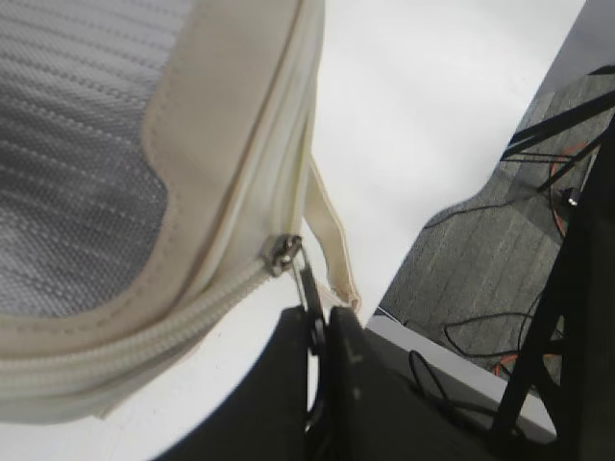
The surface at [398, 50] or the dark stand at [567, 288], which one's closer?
the surface at [398, 50]

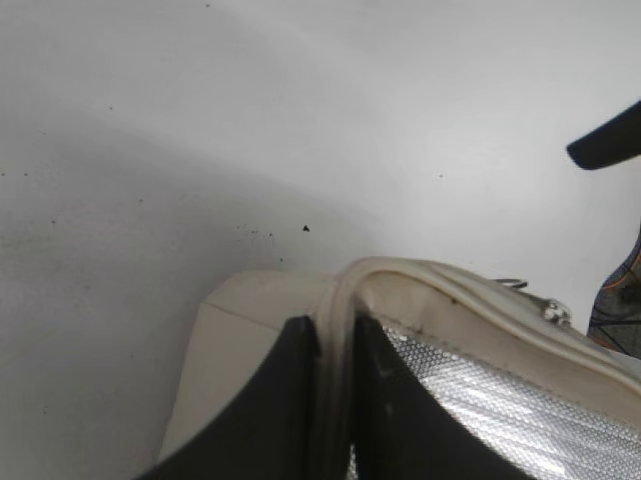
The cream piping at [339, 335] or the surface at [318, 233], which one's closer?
the cream piping at [339, 335]

